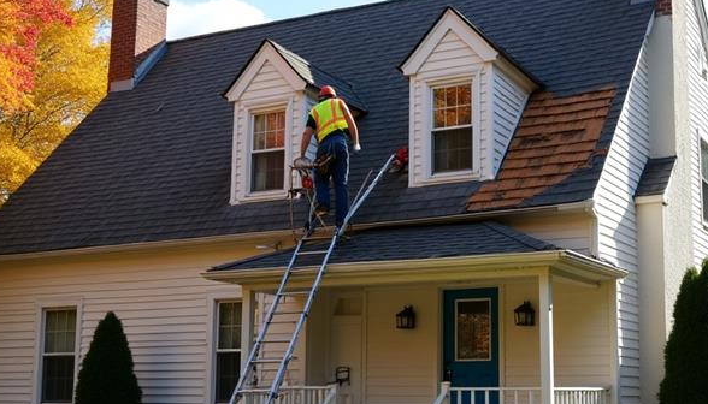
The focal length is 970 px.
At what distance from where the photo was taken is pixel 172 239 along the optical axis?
15560 millimetres

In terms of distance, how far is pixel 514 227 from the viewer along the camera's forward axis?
12898 millimetres

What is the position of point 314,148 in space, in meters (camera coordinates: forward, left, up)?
(15.06, 0.60, 0.83)

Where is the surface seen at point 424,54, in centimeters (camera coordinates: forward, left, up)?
(1414, -103, 215)

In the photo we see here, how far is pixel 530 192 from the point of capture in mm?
12687

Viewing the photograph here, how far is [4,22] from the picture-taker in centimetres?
1409

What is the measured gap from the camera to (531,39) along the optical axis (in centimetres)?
1580

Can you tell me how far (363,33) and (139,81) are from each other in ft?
17.8

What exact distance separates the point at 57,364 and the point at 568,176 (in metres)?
9.70

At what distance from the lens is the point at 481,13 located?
56.8 ft

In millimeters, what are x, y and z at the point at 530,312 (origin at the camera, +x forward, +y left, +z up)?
(12664, -2335, -1458)

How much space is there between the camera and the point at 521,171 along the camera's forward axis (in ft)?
43.3

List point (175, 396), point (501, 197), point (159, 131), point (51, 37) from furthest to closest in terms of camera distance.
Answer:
point (51, 37) > point (159, 131) > point (175, 396) > point (501, 197)

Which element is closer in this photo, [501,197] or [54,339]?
[501,197]

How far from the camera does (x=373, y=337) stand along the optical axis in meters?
13.9

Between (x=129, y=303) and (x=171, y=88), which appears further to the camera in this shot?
(x=171, y=88)

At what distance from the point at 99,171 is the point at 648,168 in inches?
397

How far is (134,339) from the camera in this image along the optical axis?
16.1 m

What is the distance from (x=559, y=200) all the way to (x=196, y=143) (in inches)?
308

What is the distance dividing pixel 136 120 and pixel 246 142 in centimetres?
463

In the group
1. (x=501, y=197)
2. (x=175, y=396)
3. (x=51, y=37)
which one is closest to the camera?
(x=501, y=197)

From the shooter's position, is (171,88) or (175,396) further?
(171,88)

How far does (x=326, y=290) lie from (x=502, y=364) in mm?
2819
